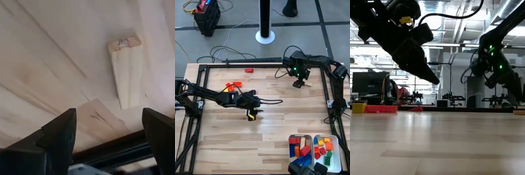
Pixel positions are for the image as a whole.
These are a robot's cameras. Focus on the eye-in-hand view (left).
[request] On which side, left or right, of the fingers is the seemingly tan block located at (127, 72)?
[reply] Right.
[request] vertical offset of the seemingly tan block located at (127, 72) from the tool axis in the end effector's frame?
[reply] Up by 2.1 cm.
[request] Along the gripper's pointing direction, would the seemingly tan block located at (127, 72) lie beyond a 2.2 cm advance?
[reply] Yep.
